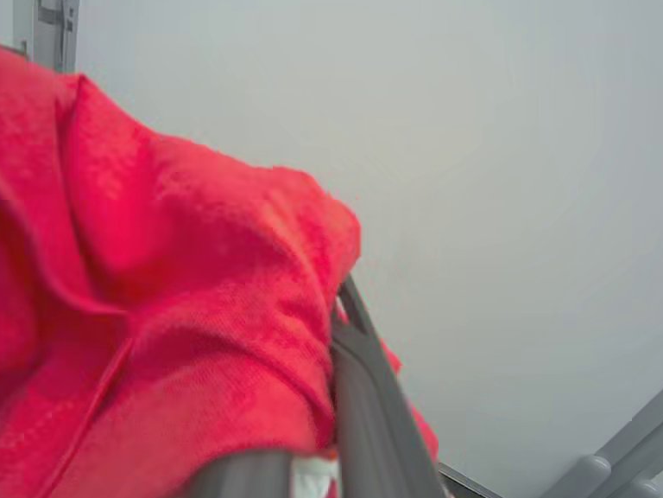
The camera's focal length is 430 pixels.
**how far is it the surface at x=490, y=272 to the surface at x=523, y=307
[cm] Just the number.**
6.1

**Can you tell if the surface at x=523, y=307 is closer to the camera than the surface at x=581, y=17?**
no

**please estimate depth for the surface at x=129, y=21
[cm] Just the number.**
58.8

